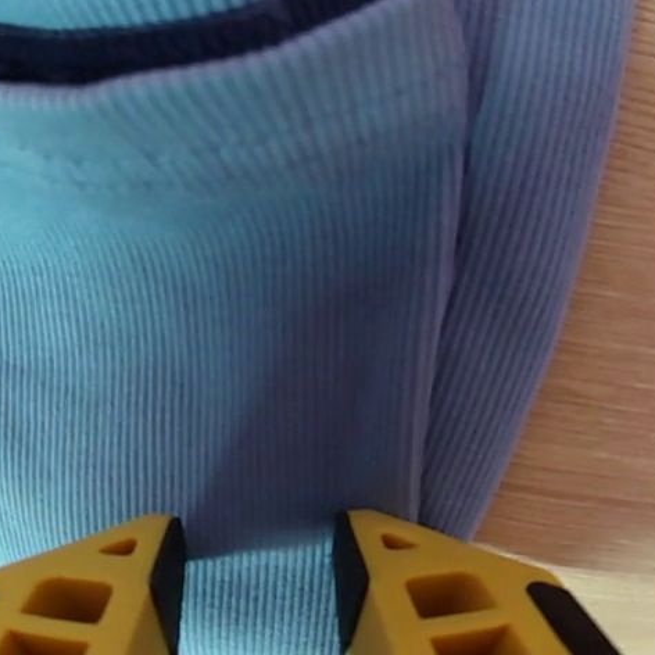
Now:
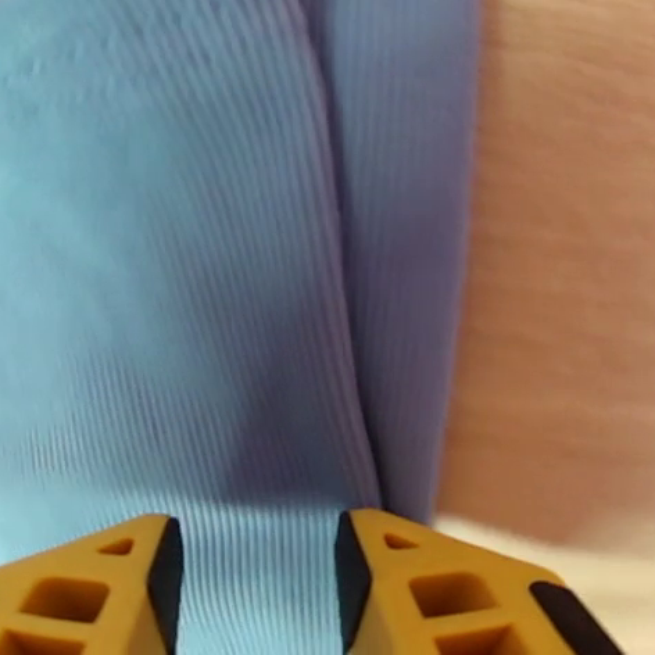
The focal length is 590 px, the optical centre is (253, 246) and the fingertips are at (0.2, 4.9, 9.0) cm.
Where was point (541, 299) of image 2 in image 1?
[599, 354]
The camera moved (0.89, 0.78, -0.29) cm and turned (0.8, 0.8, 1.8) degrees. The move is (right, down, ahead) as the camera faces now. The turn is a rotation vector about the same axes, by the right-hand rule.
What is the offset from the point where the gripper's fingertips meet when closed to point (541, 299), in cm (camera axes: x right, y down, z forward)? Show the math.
Same point in image 1: (599, 354)
Lens distortion: too large to triangulate
Depth ≈ 8.1 cm
Right of the camera ≈ 4.4 cm
Down from the camera ≈ 0.8 cm
Offset = (right, down, depth) − fingertips = (4.4, 0.8, 8.1) − (0.2, 4.9, 9.0) = (4.2, -4.1, -0.9) cm
Between the fingers? no
